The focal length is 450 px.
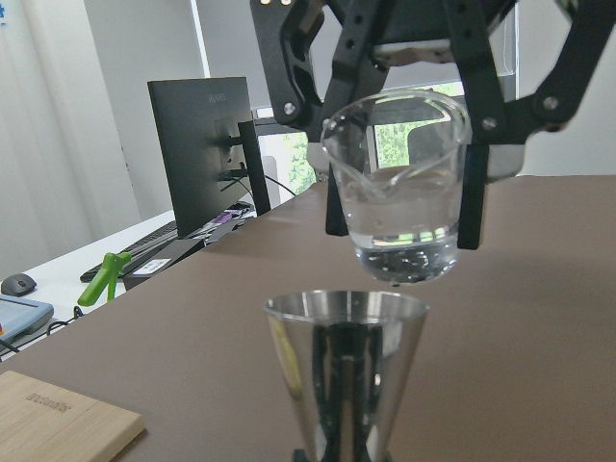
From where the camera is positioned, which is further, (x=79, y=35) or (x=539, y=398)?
(x=79, y=35)

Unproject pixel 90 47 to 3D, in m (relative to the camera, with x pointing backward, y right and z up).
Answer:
(-2.166, -1.056, 0.903)

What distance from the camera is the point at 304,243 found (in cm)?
89.9

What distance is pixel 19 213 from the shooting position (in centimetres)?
253.1

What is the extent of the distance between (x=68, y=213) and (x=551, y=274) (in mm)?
2541

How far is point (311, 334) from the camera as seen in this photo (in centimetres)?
10.7

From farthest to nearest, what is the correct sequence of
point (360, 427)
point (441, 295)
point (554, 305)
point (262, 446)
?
point (441, 295) > point (554, 305) > point (262, 446) > point (360, 427)

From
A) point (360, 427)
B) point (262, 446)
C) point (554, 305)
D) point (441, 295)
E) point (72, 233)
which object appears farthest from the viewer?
point (72, 233)

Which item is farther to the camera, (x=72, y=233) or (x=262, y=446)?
(x=72, y=233)

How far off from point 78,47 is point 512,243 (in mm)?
2258

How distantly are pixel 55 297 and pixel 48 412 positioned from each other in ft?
2.310

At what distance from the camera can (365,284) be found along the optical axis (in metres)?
0.679

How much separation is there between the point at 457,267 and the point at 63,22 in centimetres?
232.0

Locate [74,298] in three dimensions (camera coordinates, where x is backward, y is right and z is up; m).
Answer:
(-1.052, -0.550, -0.154)

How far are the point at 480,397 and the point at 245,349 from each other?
27.4 centimetres

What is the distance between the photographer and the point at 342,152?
16.7cm

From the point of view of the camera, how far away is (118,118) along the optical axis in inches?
89.99

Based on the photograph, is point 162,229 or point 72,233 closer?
point 162,229

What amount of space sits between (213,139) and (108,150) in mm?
1503

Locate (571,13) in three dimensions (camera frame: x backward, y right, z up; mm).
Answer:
(-143, 85, 71)

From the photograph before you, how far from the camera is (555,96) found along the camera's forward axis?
0.149 metres

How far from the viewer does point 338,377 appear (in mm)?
109

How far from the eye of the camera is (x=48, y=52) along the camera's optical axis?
2256 mm
